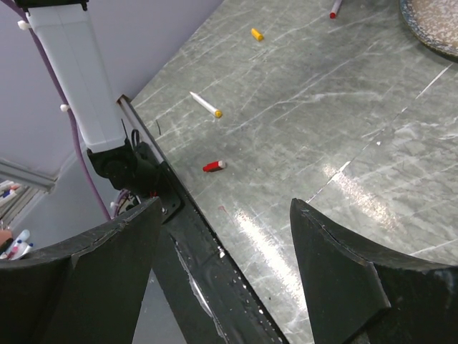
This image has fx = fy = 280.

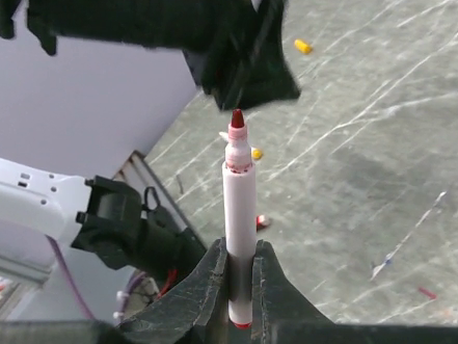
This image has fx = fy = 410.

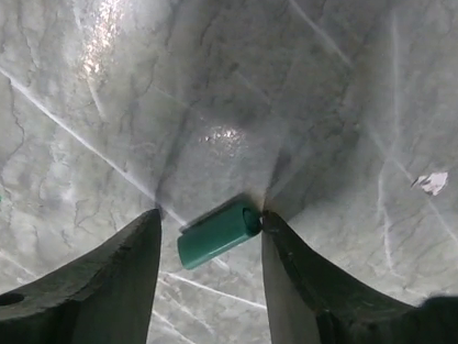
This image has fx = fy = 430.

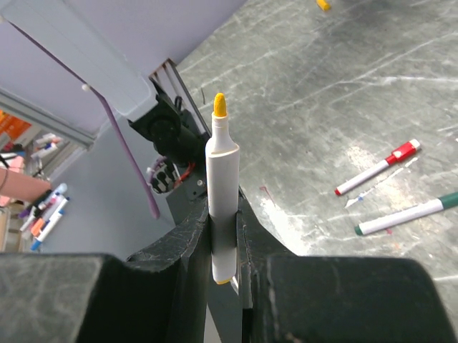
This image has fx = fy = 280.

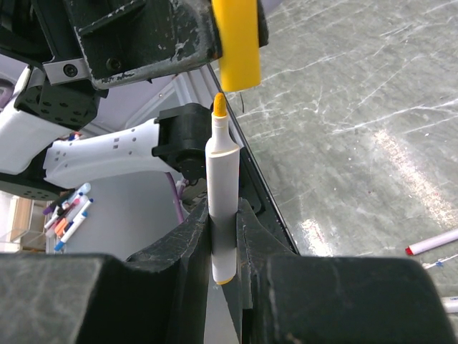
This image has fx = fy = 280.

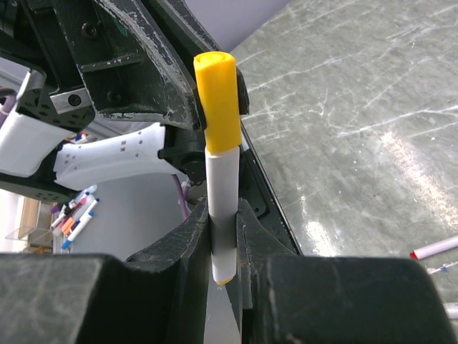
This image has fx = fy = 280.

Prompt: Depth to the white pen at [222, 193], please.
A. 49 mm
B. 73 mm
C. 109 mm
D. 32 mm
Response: C

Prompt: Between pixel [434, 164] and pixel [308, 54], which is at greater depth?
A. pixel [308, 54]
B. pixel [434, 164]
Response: A

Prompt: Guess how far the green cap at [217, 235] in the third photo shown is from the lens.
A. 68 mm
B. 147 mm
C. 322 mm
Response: B

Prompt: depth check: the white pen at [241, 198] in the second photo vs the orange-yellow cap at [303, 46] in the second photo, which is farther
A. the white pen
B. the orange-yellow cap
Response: B

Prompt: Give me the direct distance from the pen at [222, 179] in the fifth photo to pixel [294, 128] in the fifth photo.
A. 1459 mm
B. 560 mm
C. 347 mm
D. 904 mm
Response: C

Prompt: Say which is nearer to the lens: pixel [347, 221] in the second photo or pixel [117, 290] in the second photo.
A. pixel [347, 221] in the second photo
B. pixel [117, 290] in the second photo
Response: A

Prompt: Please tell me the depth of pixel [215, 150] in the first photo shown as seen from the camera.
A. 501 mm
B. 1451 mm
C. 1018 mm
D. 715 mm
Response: A

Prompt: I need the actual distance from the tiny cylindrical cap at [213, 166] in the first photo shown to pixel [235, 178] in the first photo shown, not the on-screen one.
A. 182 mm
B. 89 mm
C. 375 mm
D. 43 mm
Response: D

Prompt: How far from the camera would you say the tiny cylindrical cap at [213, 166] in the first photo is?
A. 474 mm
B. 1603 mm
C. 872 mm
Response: A

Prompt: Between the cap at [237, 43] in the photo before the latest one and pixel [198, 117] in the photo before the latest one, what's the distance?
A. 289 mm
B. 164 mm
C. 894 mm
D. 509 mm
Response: A

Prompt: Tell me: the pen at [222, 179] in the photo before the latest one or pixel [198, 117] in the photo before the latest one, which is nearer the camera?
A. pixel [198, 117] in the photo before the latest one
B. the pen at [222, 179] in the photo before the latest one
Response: B

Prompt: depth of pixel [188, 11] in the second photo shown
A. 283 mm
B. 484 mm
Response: A

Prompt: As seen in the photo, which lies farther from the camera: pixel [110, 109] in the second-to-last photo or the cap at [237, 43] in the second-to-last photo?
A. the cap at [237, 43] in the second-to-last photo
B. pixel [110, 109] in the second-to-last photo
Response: B

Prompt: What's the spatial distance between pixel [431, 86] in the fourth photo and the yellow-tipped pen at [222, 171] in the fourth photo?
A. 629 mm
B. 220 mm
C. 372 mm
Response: C

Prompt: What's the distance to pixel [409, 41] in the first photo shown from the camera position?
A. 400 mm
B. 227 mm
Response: A

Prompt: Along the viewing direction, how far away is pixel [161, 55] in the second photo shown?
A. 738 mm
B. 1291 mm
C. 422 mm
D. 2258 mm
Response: A

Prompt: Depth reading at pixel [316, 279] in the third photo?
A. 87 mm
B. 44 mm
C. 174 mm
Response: A

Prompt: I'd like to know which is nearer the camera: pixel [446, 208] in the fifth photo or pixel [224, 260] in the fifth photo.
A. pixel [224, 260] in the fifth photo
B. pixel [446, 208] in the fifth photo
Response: A

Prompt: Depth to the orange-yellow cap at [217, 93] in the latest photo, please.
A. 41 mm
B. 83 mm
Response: B

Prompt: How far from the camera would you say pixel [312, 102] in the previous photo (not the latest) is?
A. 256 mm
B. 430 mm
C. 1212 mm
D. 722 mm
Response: B

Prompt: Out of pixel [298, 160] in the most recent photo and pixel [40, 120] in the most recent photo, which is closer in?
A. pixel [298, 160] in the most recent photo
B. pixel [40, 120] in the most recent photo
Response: B

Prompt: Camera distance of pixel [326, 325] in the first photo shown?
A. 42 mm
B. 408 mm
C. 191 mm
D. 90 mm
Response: D

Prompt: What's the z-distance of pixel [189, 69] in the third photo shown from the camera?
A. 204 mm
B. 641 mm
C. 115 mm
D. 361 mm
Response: C

